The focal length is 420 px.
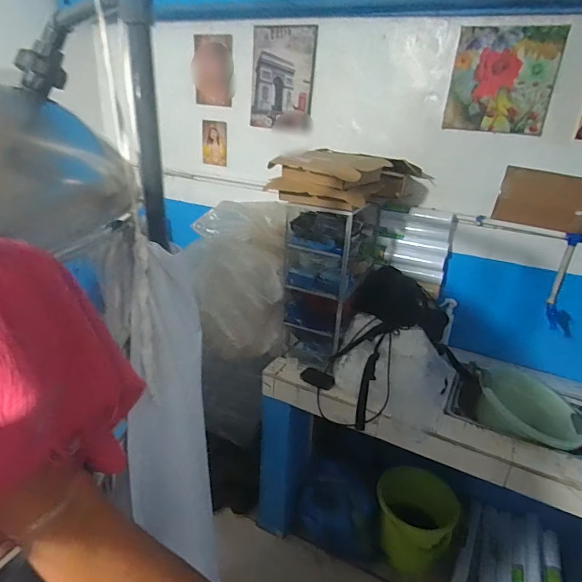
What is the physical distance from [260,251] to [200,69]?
1022 mm

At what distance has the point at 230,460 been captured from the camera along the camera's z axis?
6.852ft

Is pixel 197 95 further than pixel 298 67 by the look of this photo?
Yes

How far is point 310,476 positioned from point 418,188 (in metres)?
1.345

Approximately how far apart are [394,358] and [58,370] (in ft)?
4.313

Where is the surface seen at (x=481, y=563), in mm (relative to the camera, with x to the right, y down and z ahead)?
(941, 1341, 2047)

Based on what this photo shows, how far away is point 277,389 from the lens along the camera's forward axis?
1.606 m

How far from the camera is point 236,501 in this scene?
2.054 metres

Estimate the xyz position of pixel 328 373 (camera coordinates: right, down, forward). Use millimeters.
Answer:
(141, 311, 1564)

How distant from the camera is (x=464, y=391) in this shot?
1.826 meters

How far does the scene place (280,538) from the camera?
6.186 ft

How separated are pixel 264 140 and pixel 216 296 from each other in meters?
0.864

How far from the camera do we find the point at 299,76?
1804 millimetres

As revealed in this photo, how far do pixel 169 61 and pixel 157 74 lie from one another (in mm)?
83

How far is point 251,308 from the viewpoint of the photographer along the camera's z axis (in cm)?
162.7

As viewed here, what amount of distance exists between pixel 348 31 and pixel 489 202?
2.905ft

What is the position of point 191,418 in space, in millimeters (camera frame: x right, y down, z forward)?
(-134, 172, 561)

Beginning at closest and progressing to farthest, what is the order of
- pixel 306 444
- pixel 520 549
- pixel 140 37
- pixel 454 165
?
pixel 140 37
pixel 454 165
pixel 306 444
pixel 520 549

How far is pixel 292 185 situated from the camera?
1422 millimetres

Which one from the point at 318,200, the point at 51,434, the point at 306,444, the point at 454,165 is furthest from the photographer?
the point at 306,444

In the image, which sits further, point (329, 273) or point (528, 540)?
point (528, 540)

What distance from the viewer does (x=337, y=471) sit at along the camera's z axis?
6.015ft

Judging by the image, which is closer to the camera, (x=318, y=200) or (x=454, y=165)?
(x=318, y=200)
